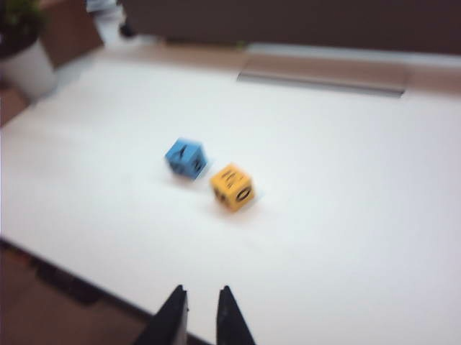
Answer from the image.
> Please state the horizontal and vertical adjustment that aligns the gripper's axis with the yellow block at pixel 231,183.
left: 0.1 inches / down: 8.0 inches
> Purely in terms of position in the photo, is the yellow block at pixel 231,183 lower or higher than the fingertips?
higher
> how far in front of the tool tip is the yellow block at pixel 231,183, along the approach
14.4 inches
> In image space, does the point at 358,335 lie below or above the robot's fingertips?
below
